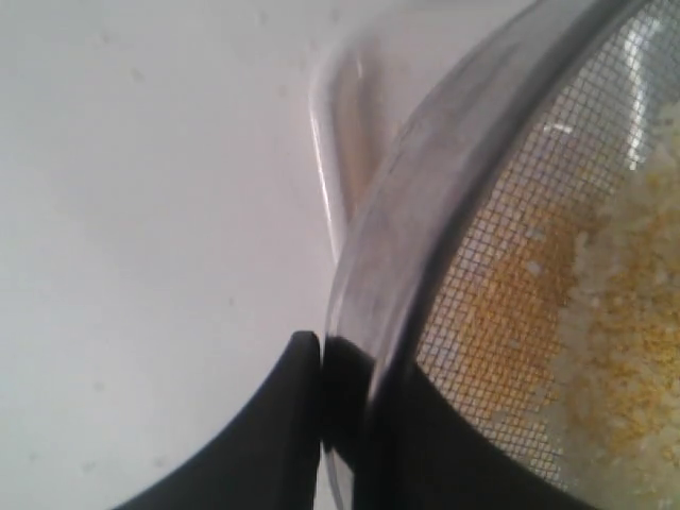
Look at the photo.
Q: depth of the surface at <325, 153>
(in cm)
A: about 17.6 cm
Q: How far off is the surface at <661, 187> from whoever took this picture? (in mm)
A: about 132 mm
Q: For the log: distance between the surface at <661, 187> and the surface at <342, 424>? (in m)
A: about 0.099 m
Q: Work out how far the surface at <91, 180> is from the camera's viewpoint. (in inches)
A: about 6.2 in
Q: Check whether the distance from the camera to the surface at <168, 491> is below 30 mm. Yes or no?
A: no
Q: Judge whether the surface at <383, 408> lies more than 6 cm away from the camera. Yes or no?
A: yes
